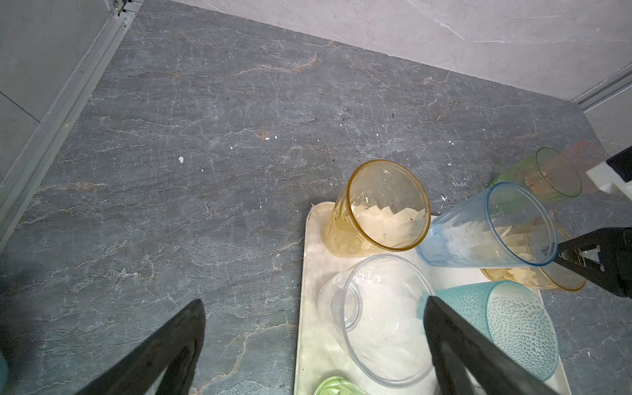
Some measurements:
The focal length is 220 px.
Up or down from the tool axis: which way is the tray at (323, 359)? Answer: To aim directly at the tray at (323, 359), the end effector must shift, in its own frame, down.
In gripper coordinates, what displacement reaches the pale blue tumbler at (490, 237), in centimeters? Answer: Shift 17.6 cm to the right, 5.3 cm down and 11.5 cm forward.
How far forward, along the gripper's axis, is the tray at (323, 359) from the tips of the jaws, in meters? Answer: Around 0.088 m to go.
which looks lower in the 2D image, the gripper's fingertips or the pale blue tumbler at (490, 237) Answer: The gripper's fingertips are lower in the 2D image.
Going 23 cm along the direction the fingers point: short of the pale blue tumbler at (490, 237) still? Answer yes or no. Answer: No
